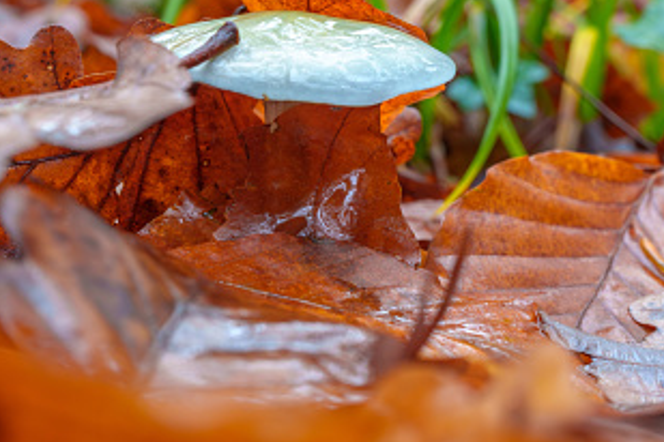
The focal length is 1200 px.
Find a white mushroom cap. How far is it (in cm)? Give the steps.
Position in the image: (312, 59)
Endpoints: (153, 39), (454, 69)
Size in pixels = √((454 − 153)² + (69 − 39)²) = 302 px
Actual size ≈ 4.7 cm
Depth = focal length × actual size ÷ size in pixels = 1200 × 4.7 ÷ 302 = 18.7 cm
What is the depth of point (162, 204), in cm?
22.1
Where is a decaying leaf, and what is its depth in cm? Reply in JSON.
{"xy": [160, 314], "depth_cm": 16.0}
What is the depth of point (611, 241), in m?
0.240
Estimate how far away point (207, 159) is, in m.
0.223
